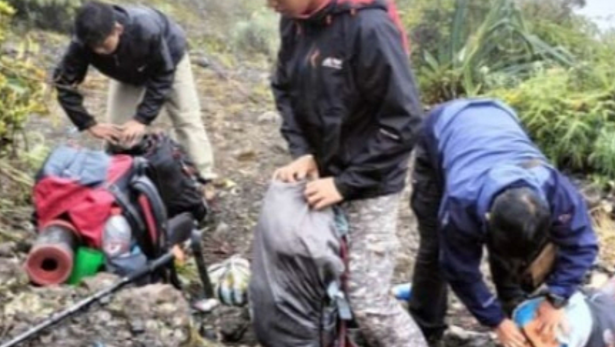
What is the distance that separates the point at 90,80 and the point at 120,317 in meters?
3.95

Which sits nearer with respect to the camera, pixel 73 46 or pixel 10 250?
pixel 10 250

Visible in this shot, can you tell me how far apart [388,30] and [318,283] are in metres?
0.93

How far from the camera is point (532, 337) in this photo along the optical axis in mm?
3119

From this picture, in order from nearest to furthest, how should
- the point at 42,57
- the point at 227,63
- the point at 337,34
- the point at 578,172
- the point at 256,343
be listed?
the point at 337,34 → the point at 256,343 → the point at 578,172 → the point at 42,57 → the point at 227,63

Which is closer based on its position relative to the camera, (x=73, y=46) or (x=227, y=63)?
(x=73, y=46)

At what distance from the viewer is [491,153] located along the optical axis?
2.88 m

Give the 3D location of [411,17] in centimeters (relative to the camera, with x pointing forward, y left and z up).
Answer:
(737, -92, 137)

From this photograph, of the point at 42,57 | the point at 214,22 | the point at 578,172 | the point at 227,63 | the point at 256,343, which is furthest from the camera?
the point at 214,22

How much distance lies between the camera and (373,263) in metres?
3.06

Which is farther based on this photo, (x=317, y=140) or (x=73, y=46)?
(x=73, y=46)

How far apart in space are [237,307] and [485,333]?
112cm

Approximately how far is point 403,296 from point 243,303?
0.75 m

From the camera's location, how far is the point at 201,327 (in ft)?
11.5

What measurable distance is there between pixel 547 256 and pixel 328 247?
764 mm

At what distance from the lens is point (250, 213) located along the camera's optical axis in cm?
500

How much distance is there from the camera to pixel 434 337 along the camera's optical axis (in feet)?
11.8

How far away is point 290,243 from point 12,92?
1837 mm

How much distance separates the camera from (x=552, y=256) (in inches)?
115

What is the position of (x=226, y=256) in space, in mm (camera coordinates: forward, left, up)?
(4481, 426, -435)

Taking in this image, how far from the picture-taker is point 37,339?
9.86ft

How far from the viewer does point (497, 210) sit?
98.7 inches

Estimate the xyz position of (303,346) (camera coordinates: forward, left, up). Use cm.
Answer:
(308, 1, -63)
